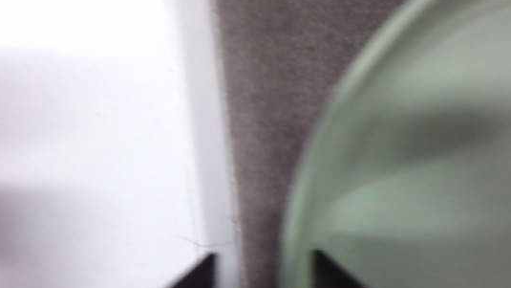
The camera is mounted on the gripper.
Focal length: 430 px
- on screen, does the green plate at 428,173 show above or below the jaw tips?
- above
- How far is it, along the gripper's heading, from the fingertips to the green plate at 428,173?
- 59 mm
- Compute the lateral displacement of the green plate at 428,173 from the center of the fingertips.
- right by 67 mm
